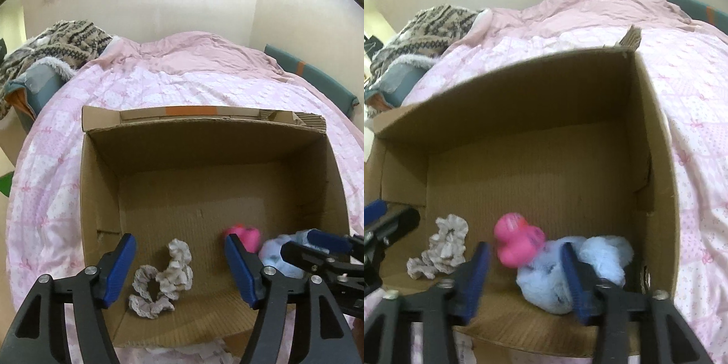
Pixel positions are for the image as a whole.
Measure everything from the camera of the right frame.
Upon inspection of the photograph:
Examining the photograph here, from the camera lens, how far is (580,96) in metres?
0.15

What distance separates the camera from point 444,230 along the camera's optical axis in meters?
0.20

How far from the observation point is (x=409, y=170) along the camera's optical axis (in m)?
0.22

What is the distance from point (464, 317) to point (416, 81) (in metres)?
0.67

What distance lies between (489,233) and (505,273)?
4.8 centimetres

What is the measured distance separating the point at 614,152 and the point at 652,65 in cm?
31.2

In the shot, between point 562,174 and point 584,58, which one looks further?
point 562,174

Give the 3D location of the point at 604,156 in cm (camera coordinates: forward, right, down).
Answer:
(18.5, 5.9, -2.6)

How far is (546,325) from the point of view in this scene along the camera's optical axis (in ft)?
0.35

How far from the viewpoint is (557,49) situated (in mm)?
471

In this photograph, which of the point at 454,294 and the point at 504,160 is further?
the point at 504,160

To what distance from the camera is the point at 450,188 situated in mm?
232

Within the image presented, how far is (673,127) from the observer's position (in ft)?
0.72

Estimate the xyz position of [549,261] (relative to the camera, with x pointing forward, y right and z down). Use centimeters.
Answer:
(13.7, 0.3, 6.1)

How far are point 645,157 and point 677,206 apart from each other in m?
0.06

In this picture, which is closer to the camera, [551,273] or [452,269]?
[551,273]

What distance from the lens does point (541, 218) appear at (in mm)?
191
